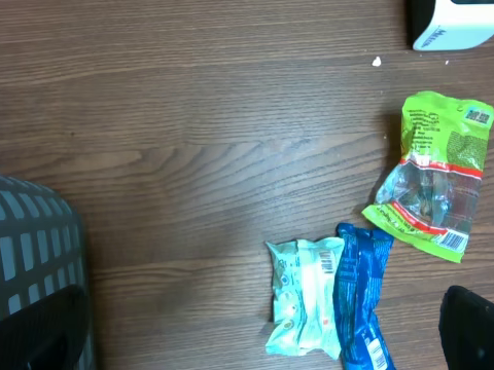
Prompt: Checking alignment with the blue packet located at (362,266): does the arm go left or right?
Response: right

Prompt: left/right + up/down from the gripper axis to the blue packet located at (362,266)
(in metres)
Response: 0.110 m to the right; 0.162 m down

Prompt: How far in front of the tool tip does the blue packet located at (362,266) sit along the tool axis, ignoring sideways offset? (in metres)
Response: 0.211 m

